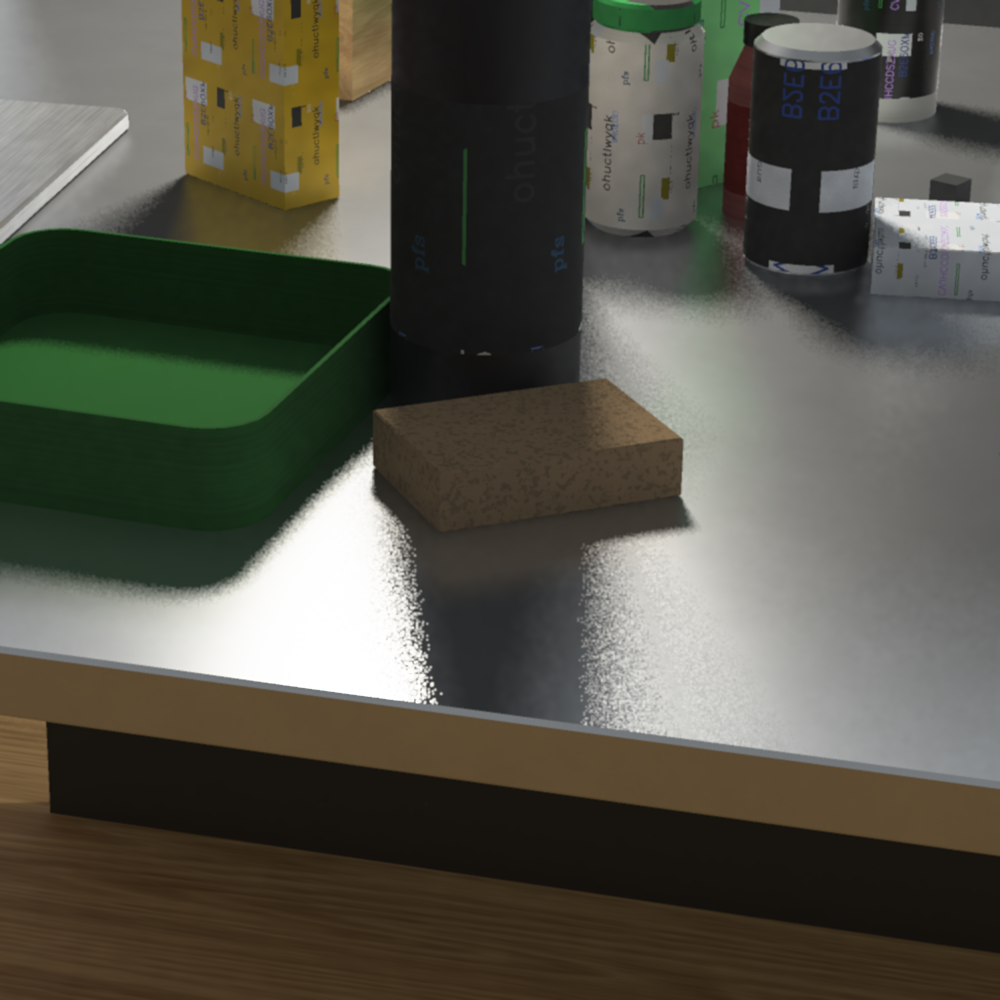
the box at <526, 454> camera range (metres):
1.26
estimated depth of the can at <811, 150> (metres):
1.53
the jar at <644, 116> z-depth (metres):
1.59
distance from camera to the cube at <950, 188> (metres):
1.67
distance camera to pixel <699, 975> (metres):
2.30
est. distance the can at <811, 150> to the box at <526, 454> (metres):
0.34
